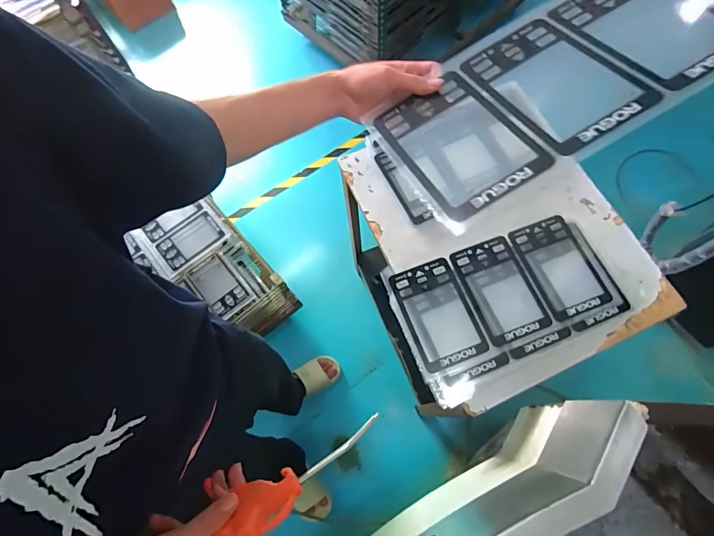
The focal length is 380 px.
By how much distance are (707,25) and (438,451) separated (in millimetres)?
1256

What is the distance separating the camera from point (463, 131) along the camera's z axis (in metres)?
0.87

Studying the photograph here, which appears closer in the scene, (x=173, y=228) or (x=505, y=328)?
(x=505, y=328)

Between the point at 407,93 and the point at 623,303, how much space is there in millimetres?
540

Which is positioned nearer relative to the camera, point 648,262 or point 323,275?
point 648,262

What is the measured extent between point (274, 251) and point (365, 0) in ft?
3.39

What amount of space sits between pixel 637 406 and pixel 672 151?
1.67 meters

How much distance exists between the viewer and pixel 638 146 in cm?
163.7

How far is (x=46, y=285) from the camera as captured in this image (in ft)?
1.54

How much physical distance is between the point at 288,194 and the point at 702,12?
1.49 metres

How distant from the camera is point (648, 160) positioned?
1.62 meters

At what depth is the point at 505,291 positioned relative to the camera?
27.15 inches

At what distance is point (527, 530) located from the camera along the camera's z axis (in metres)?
0.38

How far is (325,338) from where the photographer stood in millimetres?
1589

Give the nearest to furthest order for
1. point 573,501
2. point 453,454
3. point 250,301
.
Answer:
point 573,501 < point 250,301 < point 453,454

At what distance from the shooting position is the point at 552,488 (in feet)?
1.38

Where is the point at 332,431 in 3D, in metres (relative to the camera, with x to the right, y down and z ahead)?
(-0.087, 0.600, 1.364)

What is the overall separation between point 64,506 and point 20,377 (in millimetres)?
261

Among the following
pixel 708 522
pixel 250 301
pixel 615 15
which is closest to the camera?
pixel 615 15

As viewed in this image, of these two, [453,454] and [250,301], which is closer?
[250,301]

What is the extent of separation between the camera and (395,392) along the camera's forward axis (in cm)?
139.9

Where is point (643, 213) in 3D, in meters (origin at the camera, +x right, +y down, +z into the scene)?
(1.269, -0.234, 1.646)

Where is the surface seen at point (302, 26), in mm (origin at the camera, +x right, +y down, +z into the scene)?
(-263, -1177, 1939)
